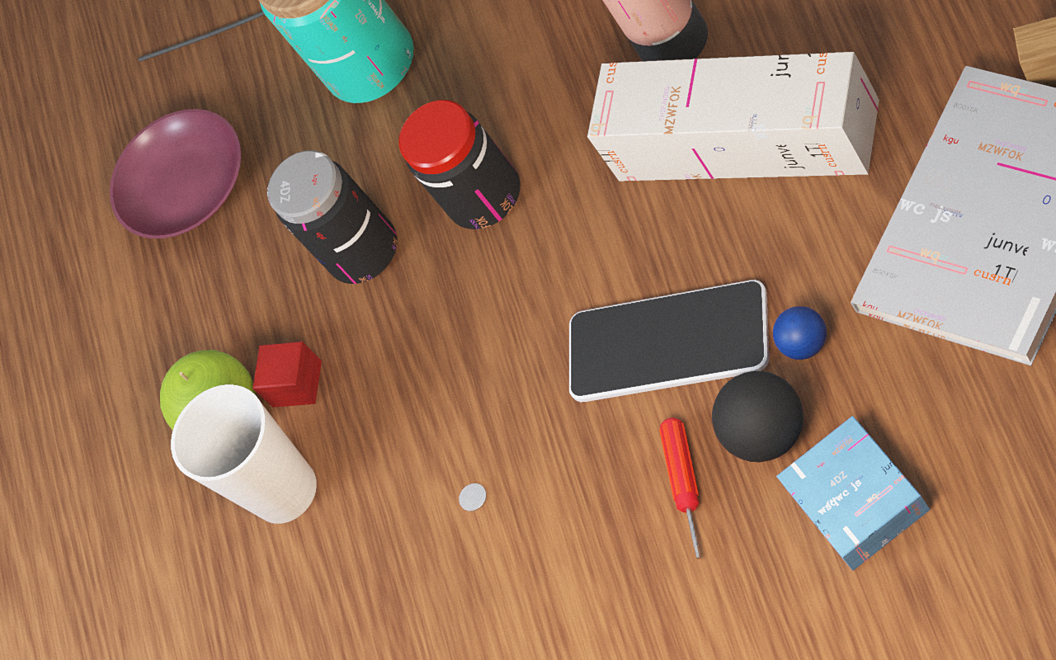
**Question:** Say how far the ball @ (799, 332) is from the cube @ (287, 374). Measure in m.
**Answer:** 0.42 metres.

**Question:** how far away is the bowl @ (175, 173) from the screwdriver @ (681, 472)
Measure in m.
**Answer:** 0.58 metres.

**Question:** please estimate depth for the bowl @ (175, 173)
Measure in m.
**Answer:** 2.35 metres.

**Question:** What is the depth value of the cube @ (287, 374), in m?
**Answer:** 2.16 metres.

